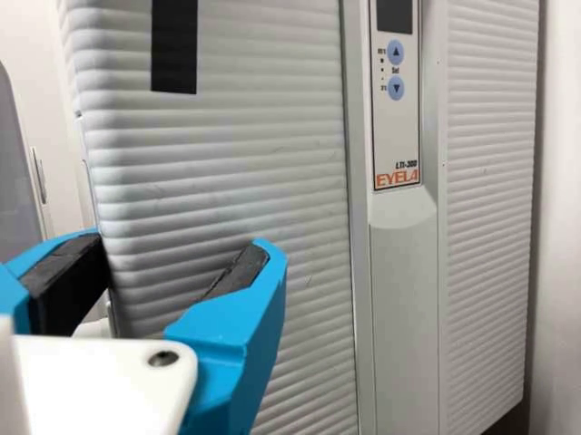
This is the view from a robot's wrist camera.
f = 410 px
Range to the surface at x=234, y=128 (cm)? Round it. around 13 cm
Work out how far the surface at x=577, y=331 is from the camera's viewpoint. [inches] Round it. around 9 in
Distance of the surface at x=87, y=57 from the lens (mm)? around 109 mm
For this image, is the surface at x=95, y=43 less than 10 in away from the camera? yes
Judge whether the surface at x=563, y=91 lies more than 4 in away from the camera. yes
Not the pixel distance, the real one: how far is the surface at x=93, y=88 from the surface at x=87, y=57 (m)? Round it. around 0.01 m
